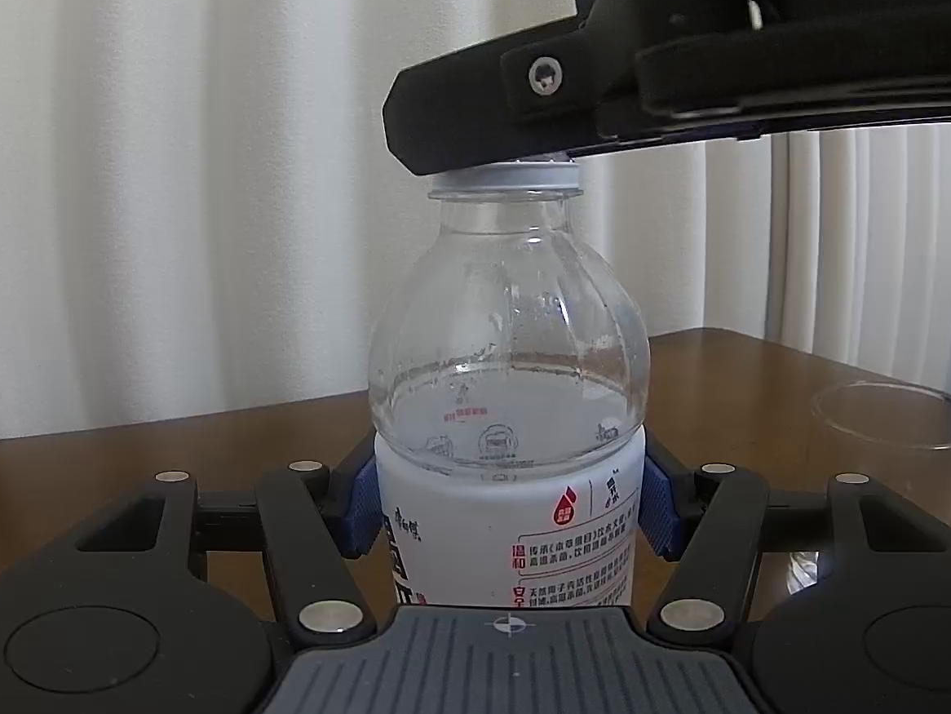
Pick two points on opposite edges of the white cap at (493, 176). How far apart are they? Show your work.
Real size ≈ 2.6 cm
Endpoints: (432, 178), (579, 175)
Size in the image = sqrt((579 - 432)^2 + (178 - 175)^2) = 147 px
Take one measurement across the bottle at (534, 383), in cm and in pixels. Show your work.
Real size ≈ 5.1 cm
Endpoints: (369, 383), (648, 383)
Size in the image = 648 - 369 = 279 px
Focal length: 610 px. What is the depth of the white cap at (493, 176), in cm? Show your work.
Distance = focal length * real size / size in the image = 610 * 2.6 / 147 = 10.8 cm
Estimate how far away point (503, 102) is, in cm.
8.7
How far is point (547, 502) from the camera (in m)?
0.097
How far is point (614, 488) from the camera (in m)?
0.101
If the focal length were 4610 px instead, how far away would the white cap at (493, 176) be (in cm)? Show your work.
Distance = focal length * real size / size in the image = 4610 * 2.6 / 147 = 81.5 cm
